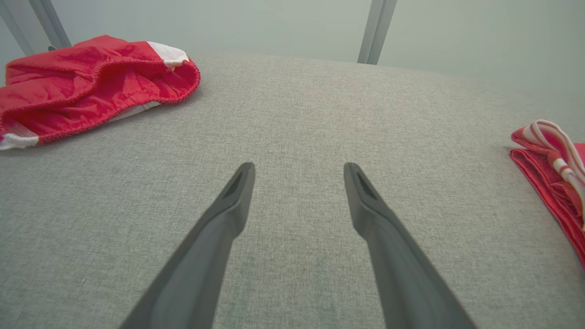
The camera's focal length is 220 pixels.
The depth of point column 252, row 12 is 63.1 cm.
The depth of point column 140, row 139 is 21.7 cm.
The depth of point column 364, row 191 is 8.8 cm.
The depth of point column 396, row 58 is 70.8 cm.
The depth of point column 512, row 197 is 19.2 cm.
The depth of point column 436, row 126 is 25.7 cm.
